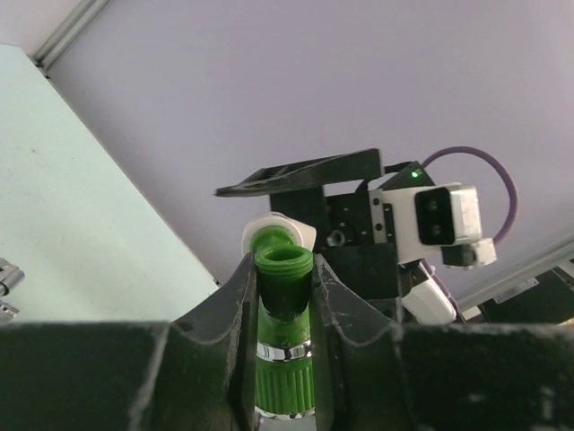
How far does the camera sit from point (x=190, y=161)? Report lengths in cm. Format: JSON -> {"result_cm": 83.1}
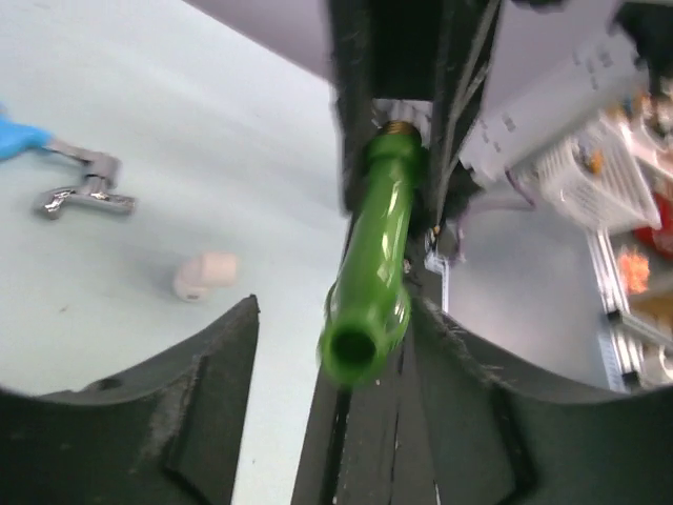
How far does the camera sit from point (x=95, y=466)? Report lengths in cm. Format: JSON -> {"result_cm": 5.3}
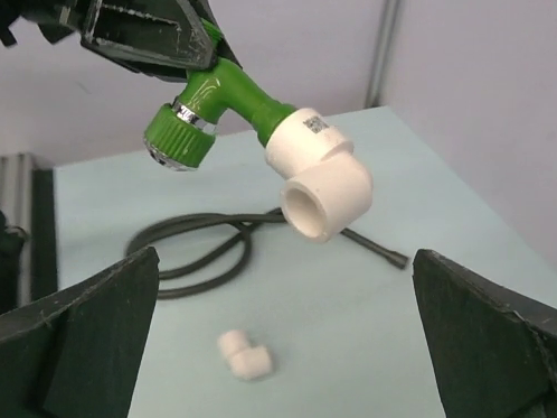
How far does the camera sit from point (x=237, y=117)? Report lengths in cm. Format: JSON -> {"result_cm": 90.9}
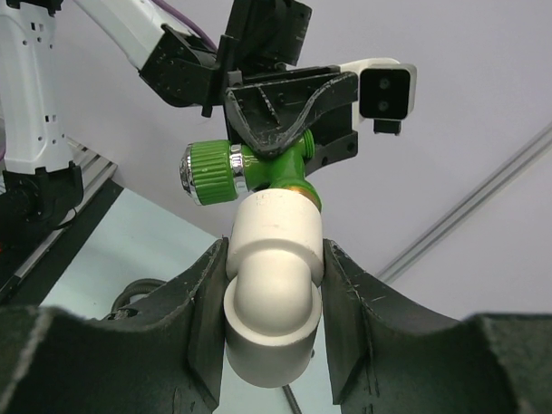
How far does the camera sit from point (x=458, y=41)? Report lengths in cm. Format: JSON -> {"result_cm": 67.3}
